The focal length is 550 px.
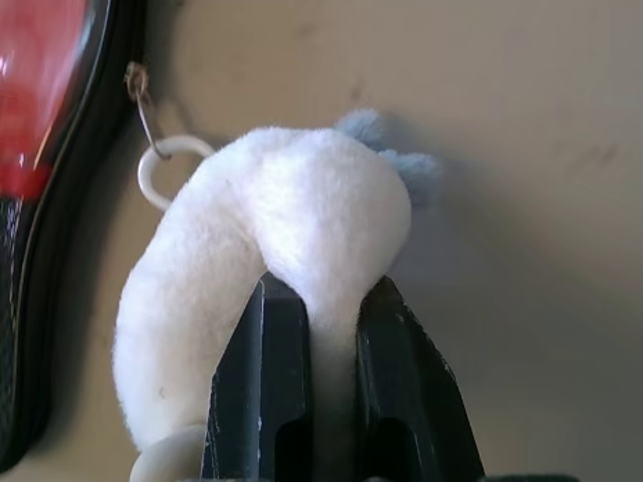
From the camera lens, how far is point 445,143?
157mm

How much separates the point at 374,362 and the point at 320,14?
0.384 feet

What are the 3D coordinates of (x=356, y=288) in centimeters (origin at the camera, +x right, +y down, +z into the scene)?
(0.7, 1.0, 11.6)

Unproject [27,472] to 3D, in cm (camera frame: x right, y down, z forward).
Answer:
(-11.6, 9.2, 20.2)

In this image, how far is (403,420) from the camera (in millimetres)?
85

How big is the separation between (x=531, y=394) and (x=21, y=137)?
18.7cm

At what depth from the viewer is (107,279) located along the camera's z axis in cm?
19.2

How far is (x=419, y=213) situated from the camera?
0.160 metres

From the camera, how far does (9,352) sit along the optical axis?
183 mm

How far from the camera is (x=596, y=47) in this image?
14.6 centimetres

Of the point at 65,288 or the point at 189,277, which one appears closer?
the point at 189,277

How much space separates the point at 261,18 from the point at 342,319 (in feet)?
0.366

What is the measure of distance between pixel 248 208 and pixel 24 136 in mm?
111

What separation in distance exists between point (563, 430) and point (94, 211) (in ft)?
0.545

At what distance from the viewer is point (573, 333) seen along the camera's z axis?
14.6 cm

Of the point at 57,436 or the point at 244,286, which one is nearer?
the point at 244,286

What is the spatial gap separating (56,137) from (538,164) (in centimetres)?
15.4

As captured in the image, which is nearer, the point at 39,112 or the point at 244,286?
the point at 244,286

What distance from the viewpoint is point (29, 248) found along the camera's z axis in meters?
0.183

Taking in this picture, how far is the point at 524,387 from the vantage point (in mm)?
149

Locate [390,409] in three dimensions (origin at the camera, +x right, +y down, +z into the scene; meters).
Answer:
(0.011, 0.027, 0.087)
